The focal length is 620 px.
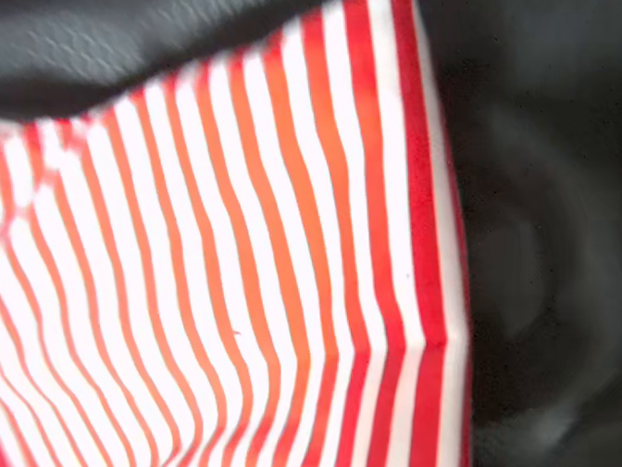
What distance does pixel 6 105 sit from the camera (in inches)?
7.56

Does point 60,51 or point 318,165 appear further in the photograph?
point 60,51

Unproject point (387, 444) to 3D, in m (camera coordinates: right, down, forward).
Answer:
(0.015, 0.039, 0.118)

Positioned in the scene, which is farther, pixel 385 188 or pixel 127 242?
pixel 127 242

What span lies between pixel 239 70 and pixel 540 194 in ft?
0.231

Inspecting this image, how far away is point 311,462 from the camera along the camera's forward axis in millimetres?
127

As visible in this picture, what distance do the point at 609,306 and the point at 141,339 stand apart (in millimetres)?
111

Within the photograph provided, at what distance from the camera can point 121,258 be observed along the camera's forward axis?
0.532 ft

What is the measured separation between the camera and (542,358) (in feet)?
0.370

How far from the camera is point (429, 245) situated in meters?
0.123

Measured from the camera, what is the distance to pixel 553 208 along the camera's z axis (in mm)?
117

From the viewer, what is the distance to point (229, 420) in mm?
153

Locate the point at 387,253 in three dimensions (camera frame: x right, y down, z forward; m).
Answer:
(0.015, 0.005, 0.127)

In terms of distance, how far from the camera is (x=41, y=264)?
170mm

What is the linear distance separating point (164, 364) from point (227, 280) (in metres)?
0.029

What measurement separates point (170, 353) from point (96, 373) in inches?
1.00

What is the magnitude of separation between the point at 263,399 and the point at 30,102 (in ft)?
0.357

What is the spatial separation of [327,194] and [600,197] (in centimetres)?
5.3

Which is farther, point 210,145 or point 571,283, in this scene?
point 210,145

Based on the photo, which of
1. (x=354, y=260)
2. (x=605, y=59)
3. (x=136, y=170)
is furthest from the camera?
(x=136, y=170)

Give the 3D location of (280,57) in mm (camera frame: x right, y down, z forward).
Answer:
(-7, -34, 141)

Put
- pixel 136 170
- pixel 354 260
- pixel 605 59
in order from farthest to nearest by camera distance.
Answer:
pixel 136 170, pixel 354 260, pixel 605 59

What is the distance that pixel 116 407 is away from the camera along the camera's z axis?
6.63 inches
